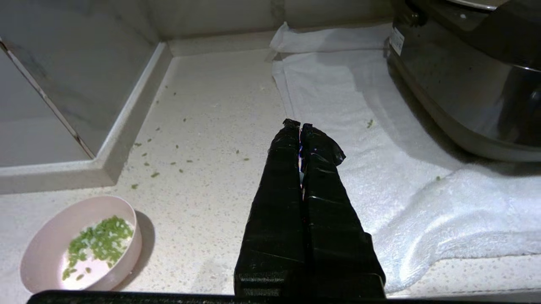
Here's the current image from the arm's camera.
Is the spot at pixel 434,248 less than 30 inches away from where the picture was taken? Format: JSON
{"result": true}
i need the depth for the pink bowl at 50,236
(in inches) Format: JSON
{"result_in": 12.7}
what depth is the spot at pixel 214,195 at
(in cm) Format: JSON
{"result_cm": 38.2}
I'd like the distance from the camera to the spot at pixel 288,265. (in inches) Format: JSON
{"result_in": 2.6}
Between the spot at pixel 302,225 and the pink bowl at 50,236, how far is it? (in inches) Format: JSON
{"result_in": 14.5}
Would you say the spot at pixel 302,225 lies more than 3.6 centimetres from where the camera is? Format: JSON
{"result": true}
